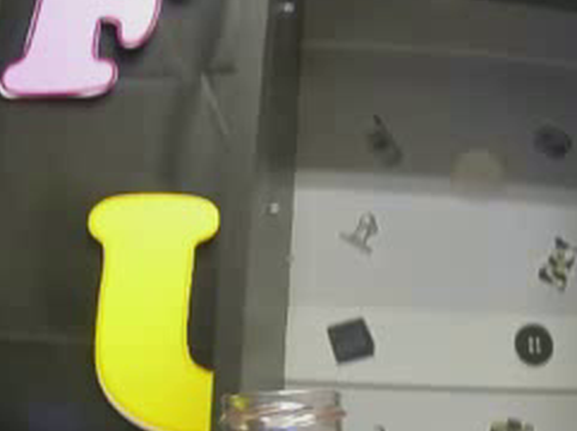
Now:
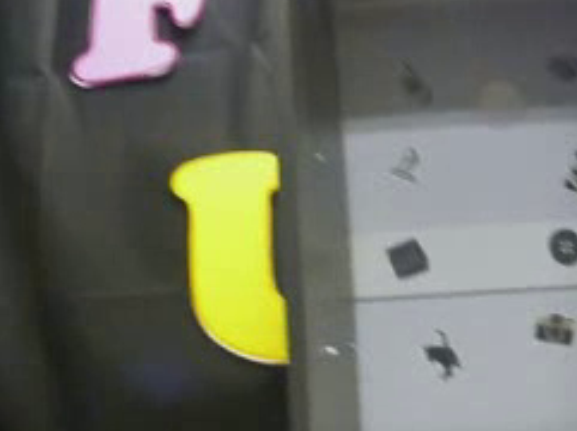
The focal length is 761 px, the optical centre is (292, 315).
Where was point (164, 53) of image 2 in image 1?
[101, 74]
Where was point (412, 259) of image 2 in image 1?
[356, 341]
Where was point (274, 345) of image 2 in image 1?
[184, 419]
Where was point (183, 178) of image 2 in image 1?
[103, 216]
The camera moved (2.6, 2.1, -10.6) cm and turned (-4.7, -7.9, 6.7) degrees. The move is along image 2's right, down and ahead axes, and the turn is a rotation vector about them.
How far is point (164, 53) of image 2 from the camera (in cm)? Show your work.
Match in image 1: (101, 74)
Lens distortion: too large to triangulate
Depth by eye ≈ 106.3 cm
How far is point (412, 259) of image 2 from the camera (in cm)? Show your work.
Match in image 1: (356, 341)
Lens distortion: too large to triangulate
Depth by eye ≈ 76.3 cm
